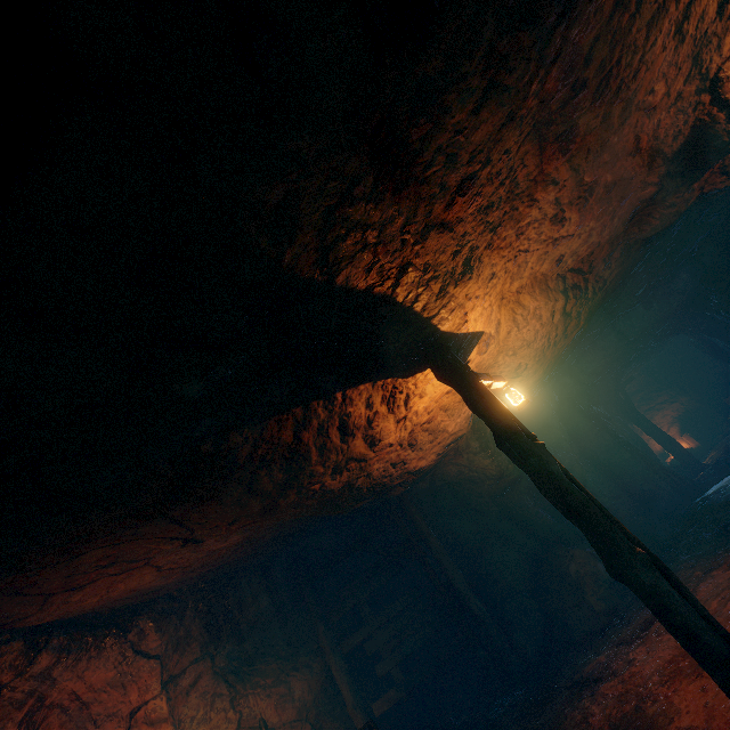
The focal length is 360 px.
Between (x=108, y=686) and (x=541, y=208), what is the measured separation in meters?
11.4

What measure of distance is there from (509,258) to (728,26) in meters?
3.70

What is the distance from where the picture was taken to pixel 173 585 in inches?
312

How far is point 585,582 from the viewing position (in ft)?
26.0

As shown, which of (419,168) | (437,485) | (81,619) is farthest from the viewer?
(437,485)

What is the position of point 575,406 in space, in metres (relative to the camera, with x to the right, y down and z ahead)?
(7.68, 1.52, 13.33)

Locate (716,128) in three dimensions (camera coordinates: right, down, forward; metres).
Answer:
(5.45, -3.67, 5.66)

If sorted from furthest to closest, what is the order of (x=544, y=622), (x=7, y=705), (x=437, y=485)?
(x=437, y=485) > (x=544, y=622) > (x=7, y=705)

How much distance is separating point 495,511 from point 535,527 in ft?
3.75

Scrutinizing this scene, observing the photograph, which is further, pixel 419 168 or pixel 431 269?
pixel 431 269

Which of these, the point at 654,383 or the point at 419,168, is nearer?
the point at 419,168

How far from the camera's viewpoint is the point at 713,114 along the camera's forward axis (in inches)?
218

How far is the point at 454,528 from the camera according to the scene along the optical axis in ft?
34.9

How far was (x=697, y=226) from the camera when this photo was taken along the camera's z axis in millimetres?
9703

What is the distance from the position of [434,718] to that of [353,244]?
1082 centimetres

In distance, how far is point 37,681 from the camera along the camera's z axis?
580 centimetres

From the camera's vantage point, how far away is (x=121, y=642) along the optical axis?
7066 millimetres

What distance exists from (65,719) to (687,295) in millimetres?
18704

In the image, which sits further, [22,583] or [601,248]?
[601,248]

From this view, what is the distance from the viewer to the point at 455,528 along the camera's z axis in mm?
10617

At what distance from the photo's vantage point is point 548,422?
12.1 m

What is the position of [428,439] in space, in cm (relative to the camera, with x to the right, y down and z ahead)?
(138, 163, 798)

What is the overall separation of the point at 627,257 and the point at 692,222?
343cm
